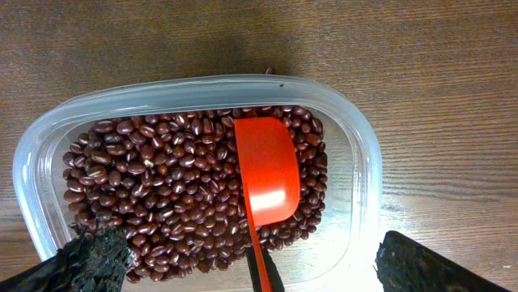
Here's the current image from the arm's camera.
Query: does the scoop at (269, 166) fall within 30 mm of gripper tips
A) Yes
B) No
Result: B
